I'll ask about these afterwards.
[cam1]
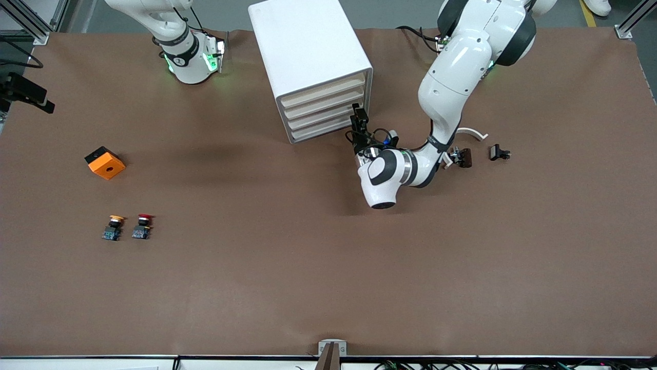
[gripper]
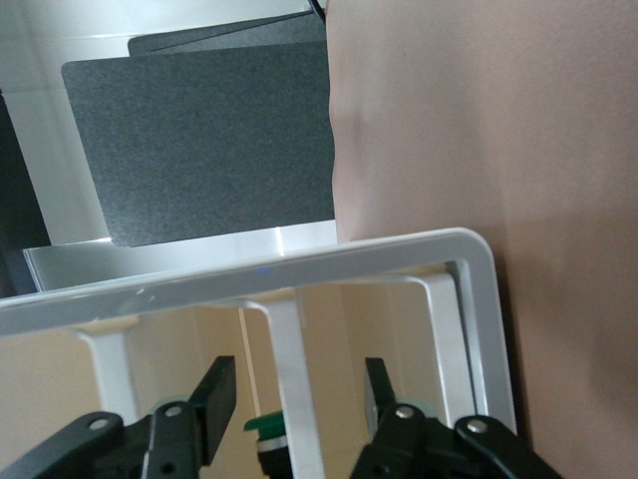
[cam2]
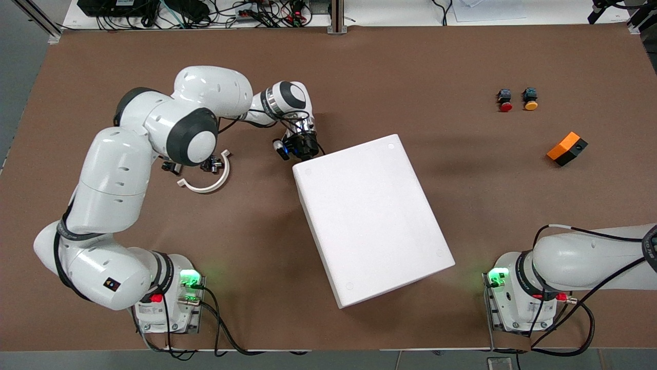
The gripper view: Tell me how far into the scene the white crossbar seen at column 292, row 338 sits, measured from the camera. around 15.1 centimeters
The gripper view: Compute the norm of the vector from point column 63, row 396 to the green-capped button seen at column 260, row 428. around 10.6 centimeters
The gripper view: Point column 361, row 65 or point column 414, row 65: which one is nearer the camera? point column 414, row 65
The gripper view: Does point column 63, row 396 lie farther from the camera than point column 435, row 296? yes
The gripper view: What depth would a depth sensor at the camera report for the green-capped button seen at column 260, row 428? around 22.2 centimeters
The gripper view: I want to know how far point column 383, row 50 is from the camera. around 27.2 centimeters
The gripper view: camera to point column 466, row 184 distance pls around 18.3 centimeters
